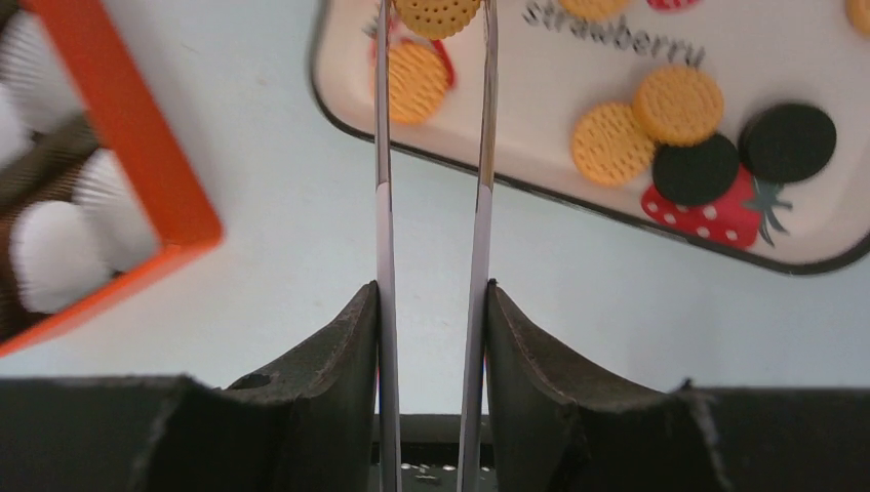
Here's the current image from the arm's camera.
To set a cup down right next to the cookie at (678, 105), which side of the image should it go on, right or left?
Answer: Right
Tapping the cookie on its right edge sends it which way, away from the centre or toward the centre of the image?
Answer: Toward the centre
